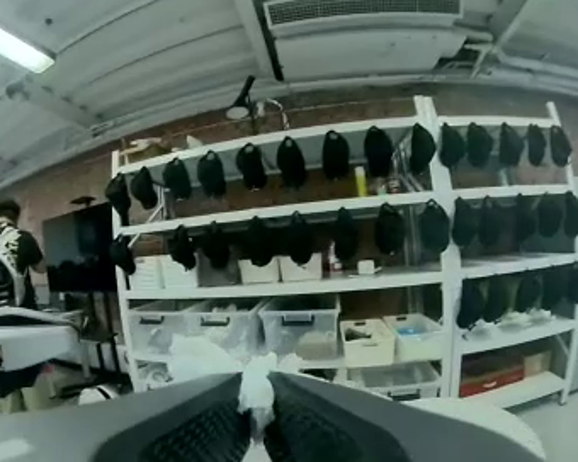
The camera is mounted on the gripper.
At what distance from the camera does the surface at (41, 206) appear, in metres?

2.37 metres.

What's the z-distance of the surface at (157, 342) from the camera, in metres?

1.41 metres.

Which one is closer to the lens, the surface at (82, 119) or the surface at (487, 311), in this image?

The surface at (487, 311).

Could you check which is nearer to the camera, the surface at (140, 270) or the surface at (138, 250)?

The surface at (140, 270).

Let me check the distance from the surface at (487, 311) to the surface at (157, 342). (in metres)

1.94 metres.

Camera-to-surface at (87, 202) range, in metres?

1.87 metres.

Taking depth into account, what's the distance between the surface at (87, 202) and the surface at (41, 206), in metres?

1.39 metres.

